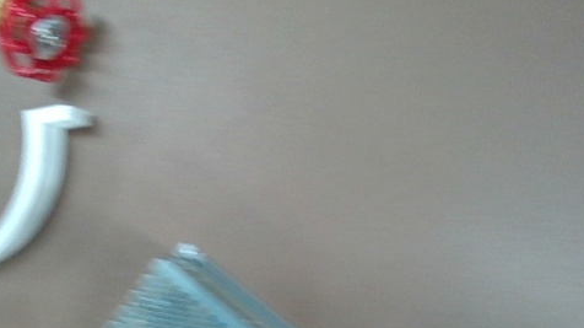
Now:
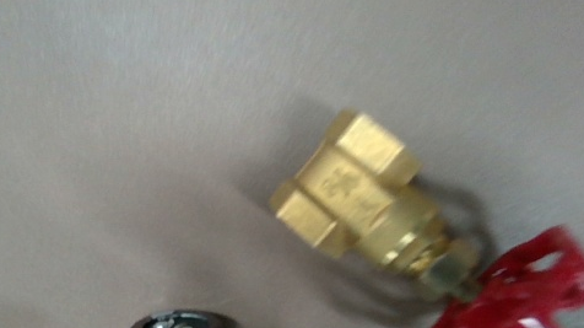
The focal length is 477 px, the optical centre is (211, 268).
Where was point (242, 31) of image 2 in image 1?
out of view
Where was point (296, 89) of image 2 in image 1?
out of view
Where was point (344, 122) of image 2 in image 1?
out of view
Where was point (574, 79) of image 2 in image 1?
out of view
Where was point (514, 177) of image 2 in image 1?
out of view
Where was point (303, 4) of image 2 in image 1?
out of view
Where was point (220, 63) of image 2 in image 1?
out of view
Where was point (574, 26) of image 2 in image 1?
out of view
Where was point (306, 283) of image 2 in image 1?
out of view
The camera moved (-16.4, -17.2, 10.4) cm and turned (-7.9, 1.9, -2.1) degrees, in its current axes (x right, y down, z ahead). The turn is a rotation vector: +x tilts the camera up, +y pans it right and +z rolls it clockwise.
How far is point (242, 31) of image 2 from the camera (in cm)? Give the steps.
In image 1: out of view, so can't triangulate
Estimated depth ≈ 13.7 cm
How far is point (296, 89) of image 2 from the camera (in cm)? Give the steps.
In image 1: out of view, so can't triangulate
Estimated depth ≈ 14.0 cm
